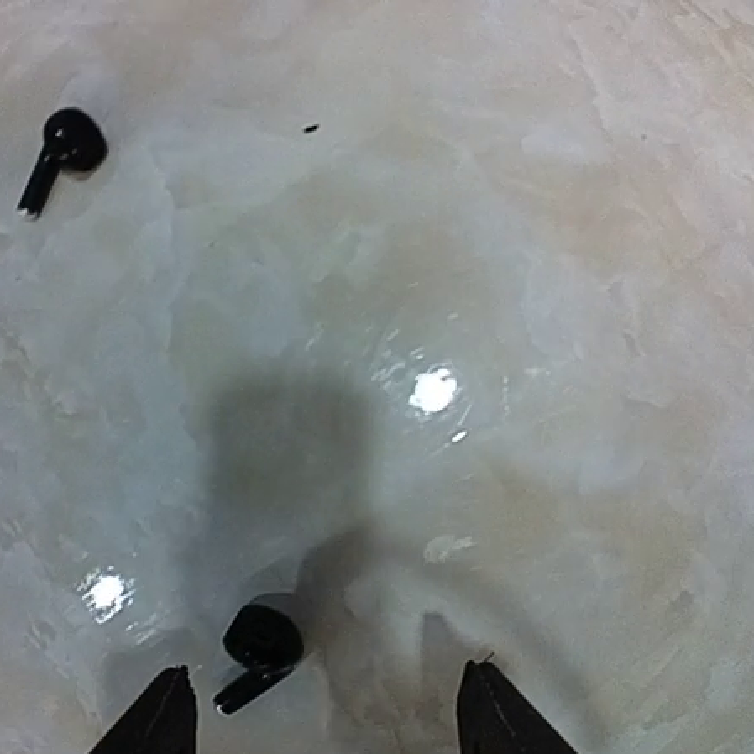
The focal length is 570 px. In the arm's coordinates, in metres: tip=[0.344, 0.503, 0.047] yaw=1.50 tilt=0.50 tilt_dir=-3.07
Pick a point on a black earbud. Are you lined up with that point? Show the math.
Black earbud: pixel (76, 146)
Going straight down, the gripper lands at: (337, 634)
Error right in the picture ≈ -0.064 m
Error up in the picture ≈ 0.122 m
Picture right, in the arm's axes = (cos(yaw), sin(yaw)) = (cos(1.50), sin(1.50)) = (0.071, 0.997)
Picture up, in the arm's axes = (-sin(yaw), cos(yaw)) = (-0.997, 0.071)
Move = error right × picture right + error up × picture up = -0.064 × (0.071, 0.997) + 0.122 × (-0.997, 0.071) = (-0.126, -0.055) m
Goal = tip + move = (0.344, 0.503) + (-0.126, -0.055) = (0.218, 0.448) m
Length of the move = √((-0.126)² + (-0.055)²) = 0.137 m
Lined up (within 0.02 m)? 0.137 ≥ 0.02, so no
